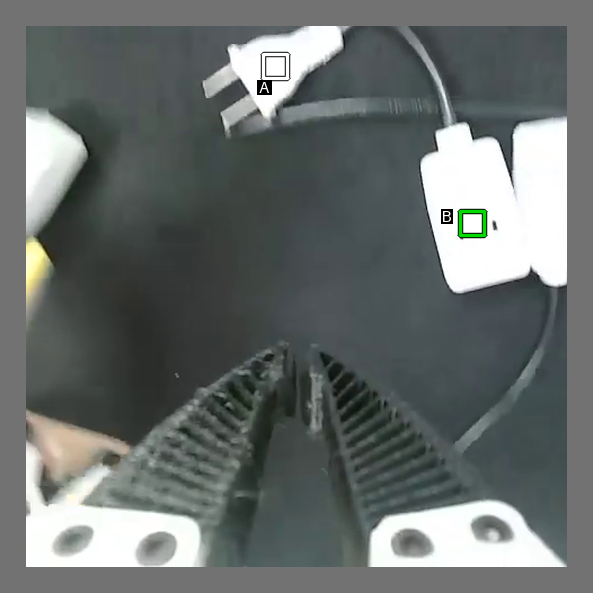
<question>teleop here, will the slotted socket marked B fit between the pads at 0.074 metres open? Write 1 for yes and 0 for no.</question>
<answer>1</answer>
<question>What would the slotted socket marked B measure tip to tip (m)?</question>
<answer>0.059 metres</answer>
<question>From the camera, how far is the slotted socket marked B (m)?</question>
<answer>0.182 metres</answer>
